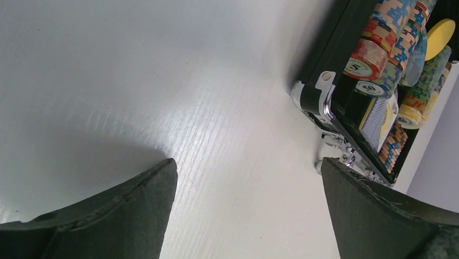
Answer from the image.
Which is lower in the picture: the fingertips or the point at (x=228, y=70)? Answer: The fingertips are lower in the picture.
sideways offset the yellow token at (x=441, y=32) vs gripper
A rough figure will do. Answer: 22 cm to the right, more or less.
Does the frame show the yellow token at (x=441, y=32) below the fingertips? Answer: No.
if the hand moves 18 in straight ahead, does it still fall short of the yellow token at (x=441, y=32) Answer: No.
